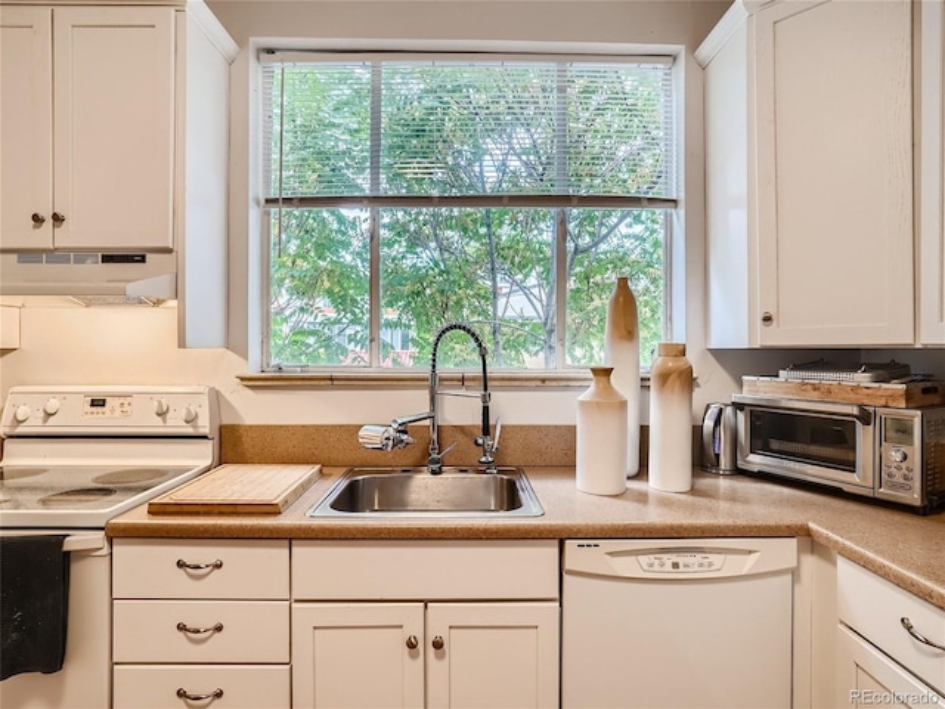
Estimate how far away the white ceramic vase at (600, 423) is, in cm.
145.5
